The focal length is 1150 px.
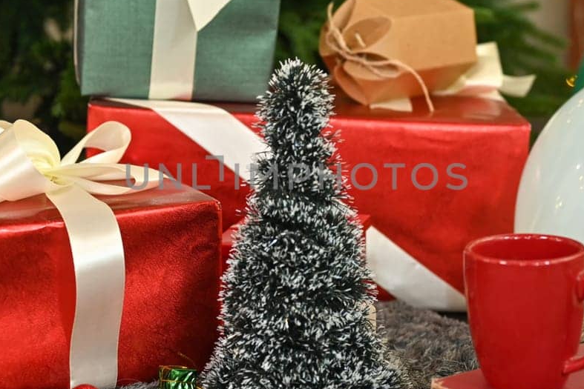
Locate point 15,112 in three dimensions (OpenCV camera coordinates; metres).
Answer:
(-0.50, -0.15, 2.07)

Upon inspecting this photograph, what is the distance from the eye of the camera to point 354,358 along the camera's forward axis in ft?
3.04

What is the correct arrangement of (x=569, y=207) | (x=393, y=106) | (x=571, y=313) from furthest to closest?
1. (x=393, y=106)
2. (x=569, y=207)
3. (x=571, y=313)

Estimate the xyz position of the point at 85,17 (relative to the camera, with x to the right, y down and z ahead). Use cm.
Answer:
(-22, -19, 121)

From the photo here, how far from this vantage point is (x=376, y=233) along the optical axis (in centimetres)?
124

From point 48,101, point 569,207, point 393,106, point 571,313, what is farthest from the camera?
point 48,101

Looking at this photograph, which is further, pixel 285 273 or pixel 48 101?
pixel 48 101

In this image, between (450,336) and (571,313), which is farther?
(450,336)

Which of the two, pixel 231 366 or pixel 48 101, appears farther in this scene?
pixel 48 101

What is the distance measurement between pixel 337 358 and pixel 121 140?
312 mm

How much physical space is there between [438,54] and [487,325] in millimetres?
522

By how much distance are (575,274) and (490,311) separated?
2.6 inches

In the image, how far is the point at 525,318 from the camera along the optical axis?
0.82 m

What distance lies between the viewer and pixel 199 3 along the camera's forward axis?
1.18m

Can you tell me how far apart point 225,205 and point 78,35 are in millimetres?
241

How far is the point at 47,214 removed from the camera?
957 millimetres

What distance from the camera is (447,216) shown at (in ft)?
4.07

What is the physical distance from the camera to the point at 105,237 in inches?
37.4

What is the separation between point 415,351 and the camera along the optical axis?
3.59ft

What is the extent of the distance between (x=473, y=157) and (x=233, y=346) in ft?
1.33

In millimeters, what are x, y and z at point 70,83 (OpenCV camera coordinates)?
(-295, -148, 1527)

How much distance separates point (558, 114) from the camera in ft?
3.73

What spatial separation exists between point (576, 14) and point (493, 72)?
166cm
